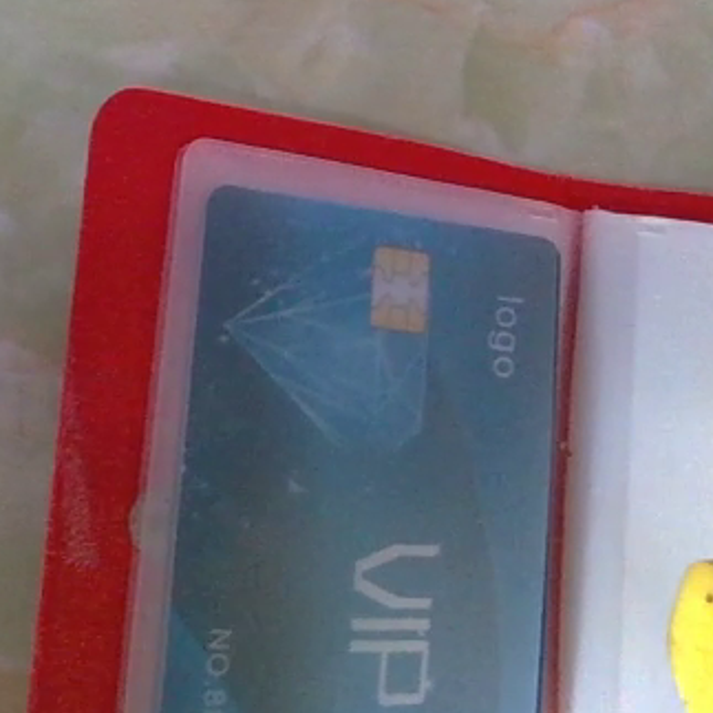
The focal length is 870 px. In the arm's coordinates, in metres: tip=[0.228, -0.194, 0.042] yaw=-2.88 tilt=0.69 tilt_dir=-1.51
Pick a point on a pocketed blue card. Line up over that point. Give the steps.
Pocketed blue card: pixel (374, 546)
Going straight down, the gripper lands at: (225, 538)
Gap right in the picture ≈ 0.020 m
Gap up in the picture ≈ -0.001 m
Picture right, in the arm's axes = (cos(yaw), sin(yaw)) = (cos(-2.88), sin(-2.88)) = (-0.966, -0.259)
Picture up, in the arm's axes = (-sin(yaw), cos(yaw)) = (0.259, -0.966)
Move = gap right * picture right + gap up * picture up = 0.020 * (-0.966, -0.259) + (-0.001) * (0.259, -0.966) = (-0.020, -0.004) m
Goal = tip + move = (0.228, -0.194) + (-0.020, -0.004) = (0.208, -0.198) m
Distance to move = sqrt((-0.020)^2 + (-0.004)^2) = 0.02040 m
Lined up before moving (within 0.02 m)? 0.02040 >= 0.02, so no
